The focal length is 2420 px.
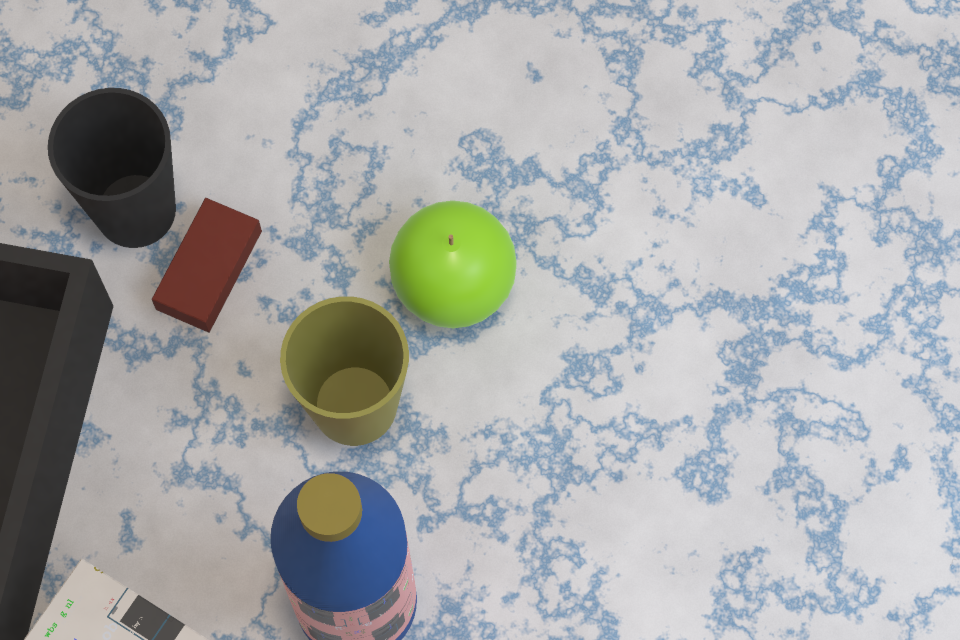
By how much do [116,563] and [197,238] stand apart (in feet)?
0.625

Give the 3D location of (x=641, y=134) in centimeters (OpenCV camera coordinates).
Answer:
(9.5, -10.9, 141.8)

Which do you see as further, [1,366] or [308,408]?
[1,366]

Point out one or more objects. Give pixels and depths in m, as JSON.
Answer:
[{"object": "bottle", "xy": [345, 559], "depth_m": 1.161}, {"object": "cup", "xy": [116, 162], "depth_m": 1.392}]

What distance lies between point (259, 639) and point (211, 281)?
20.5 centimetres

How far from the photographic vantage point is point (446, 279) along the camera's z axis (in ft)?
4.344

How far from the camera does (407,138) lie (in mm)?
1419

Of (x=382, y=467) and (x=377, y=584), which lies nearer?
(x=377, y=584)

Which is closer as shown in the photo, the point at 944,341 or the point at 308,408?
the point at 308,408

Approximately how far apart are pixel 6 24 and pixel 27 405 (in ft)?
0.793

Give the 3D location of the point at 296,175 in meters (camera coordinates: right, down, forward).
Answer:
(-0.107, -0.084, 1.412)

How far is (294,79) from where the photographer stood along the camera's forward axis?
1.433 m

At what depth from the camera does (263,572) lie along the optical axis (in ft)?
4.376

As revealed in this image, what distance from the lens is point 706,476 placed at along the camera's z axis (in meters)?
1.348

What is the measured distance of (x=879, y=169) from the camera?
140.8cm

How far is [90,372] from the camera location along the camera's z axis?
4.462 ft

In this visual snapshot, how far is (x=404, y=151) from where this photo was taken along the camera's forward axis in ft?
4.647

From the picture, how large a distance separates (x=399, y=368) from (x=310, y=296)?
0.103 metres
